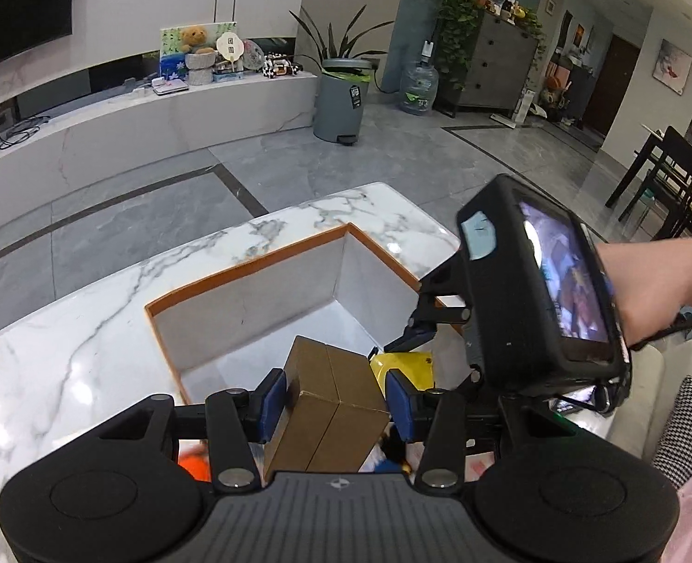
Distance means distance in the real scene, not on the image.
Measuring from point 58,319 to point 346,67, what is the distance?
61.94 inches

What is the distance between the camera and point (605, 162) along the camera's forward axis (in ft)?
9.245

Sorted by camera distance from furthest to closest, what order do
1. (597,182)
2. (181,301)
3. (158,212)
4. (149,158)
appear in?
(597,182) → (149,158) → (158,212) → (181,301)

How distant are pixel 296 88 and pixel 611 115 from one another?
4.256m

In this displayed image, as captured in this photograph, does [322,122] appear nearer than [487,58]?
Yes

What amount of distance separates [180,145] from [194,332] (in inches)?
54.96

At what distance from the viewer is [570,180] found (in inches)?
81.73

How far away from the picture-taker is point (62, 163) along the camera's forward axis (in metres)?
0.996

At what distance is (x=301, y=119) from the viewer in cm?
169.4

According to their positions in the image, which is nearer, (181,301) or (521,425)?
(521,425)

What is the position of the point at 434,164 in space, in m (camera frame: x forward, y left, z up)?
(1.679, -0.459, 0.602)

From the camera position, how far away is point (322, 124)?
5.313 feet

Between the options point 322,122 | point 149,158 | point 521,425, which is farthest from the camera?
point 322,122

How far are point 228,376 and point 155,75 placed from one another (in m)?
1.619

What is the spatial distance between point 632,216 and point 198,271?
9.570 feet

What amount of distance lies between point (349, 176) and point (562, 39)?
3.822 metres

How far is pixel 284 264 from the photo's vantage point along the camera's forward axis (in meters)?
0.310

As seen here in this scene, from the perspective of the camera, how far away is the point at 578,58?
3046 mm

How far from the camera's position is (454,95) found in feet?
7.226

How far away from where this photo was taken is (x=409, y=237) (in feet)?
1.733

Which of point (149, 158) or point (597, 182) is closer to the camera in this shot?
point (149, 158)

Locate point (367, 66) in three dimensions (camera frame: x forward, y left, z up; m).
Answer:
(1.439, -0.106, 1.034)

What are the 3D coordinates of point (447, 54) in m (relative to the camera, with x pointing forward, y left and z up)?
(2.006, -0.723, 1.620)
